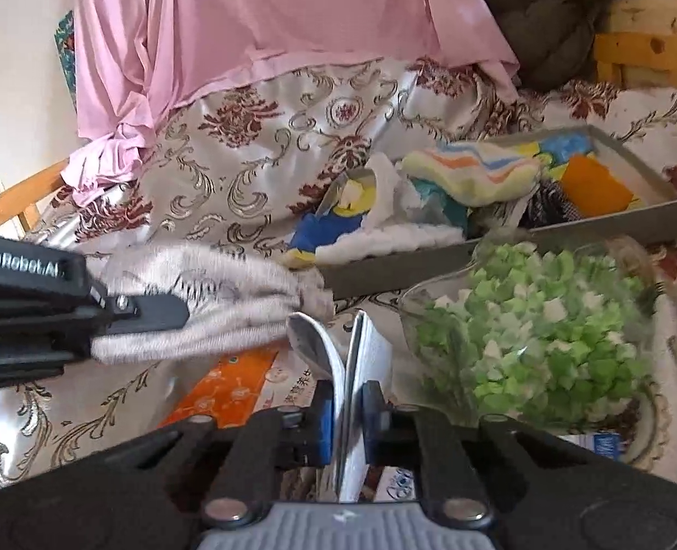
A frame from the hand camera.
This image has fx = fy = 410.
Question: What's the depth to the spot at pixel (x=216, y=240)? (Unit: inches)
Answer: 20.2 in.

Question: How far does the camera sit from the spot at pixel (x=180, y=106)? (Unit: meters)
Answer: 0.788 m.

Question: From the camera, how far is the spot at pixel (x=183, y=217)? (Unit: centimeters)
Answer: 55.8 cm.

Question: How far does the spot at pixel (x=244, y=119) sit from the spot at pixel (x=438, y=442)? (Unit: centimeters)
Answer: 70.3 cm.

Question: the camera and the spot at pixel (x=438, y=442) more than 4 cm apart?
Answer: Yes.

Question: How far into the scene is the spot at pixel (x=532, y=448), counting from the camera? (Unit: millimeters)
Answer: 72 mm.

